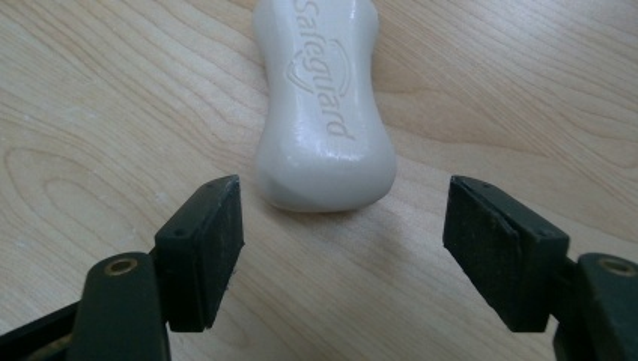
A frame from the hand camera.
the soap bar at column 324, row 113 observed depth (cm)	10.9
Distance (the soap bar at column 324, row 113, the surface at column 506, row 128) (cm)	8.7
d(the surface at column 68, row 259, the surface at column 405, row 178) (cm)	13.7
front-most of the surface at column 384, row 68, the surface at column 249, row 294	surface at column 249, row 294
distance camera to the surface at column 191, row 173 (cm)	13.4
